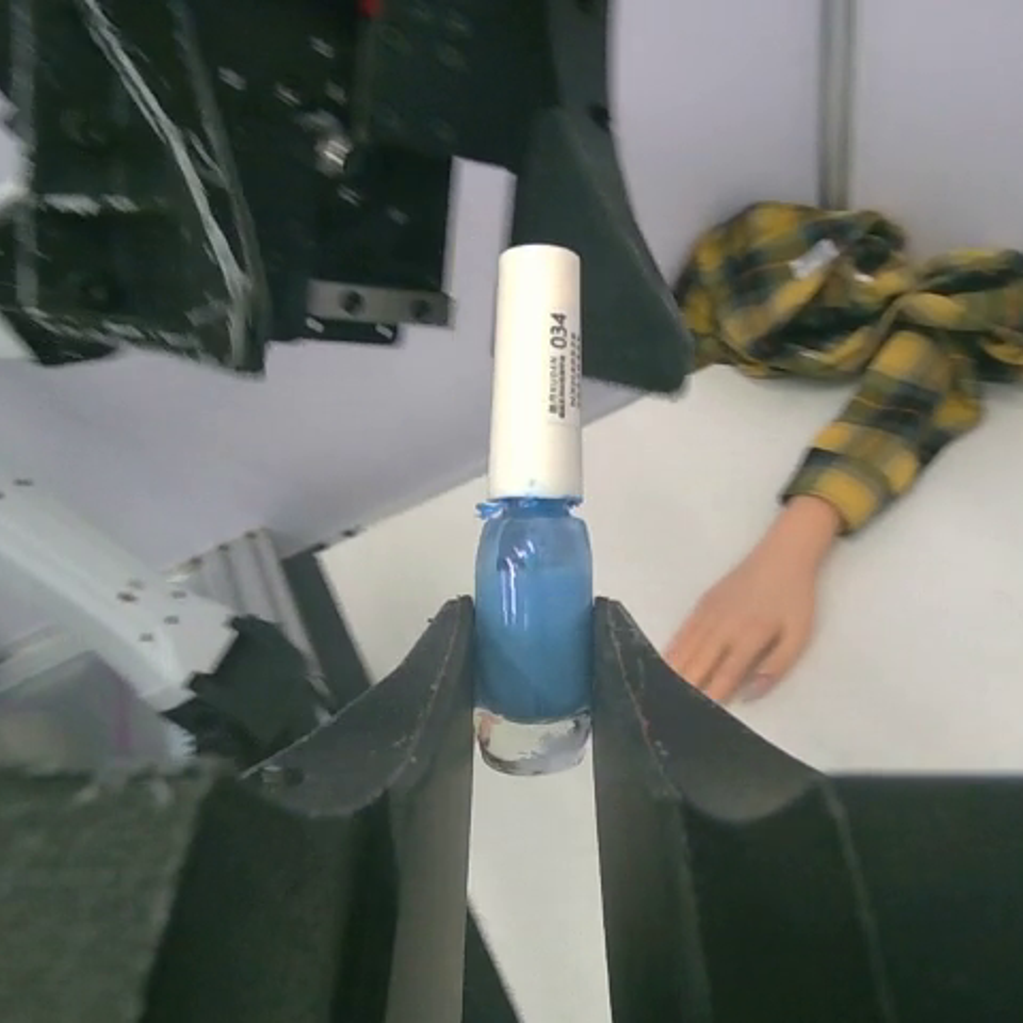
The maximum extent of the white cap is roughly 0.043 m.
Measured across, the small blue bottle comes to 0.016 m.
